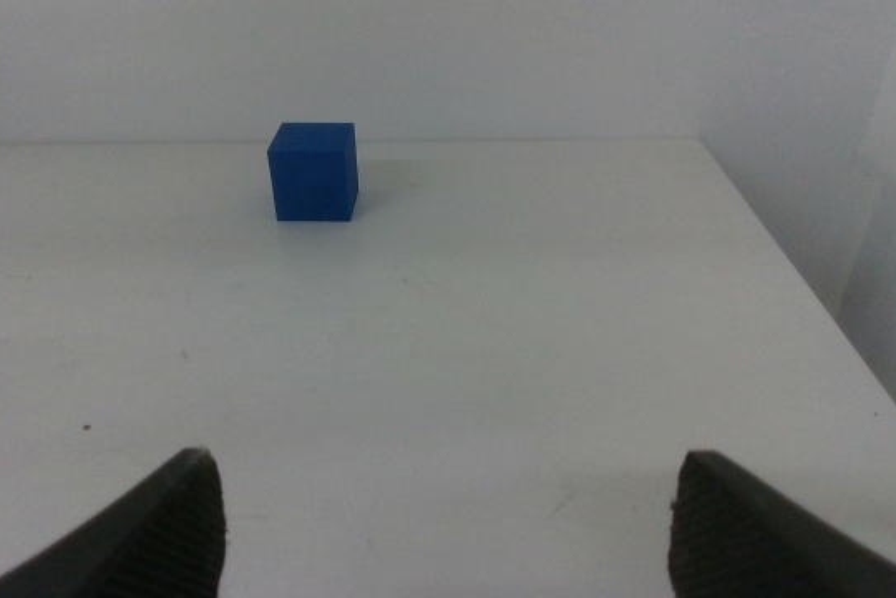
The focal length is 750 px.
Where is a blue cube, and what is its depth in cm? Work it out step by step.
Pixel: (314, 170)
Opposite edges: (312, 123), (312, 220)
Size in pixels = 220 − 123 = 97 px
Actual size ≈ 6.6 cm
Distance = focal length × actual size ÷ size in pixels = 750 × 6.6 ÷ 97 = 51.0 cm
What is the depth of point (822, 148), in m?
0.637
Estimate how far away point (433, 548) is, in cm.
28.9
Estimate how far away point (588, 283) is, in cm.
44.6
